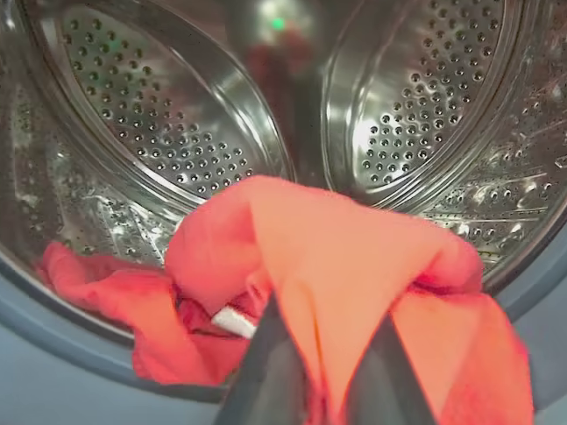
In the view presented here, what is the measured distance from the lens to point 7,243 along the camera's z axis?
0.24 metres

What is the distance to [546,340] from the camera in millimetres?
172

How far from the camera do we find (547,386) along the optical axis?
0.17m

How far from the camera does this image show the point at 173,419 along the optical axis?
21.8 centimetres

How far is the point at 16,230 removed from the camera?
0.26 metres

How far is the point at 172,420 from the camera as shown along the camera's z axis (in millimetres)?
217

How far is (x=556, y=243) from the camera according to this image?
18.4 centimetres

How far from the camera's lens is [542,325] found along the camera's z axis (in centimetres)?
17.7
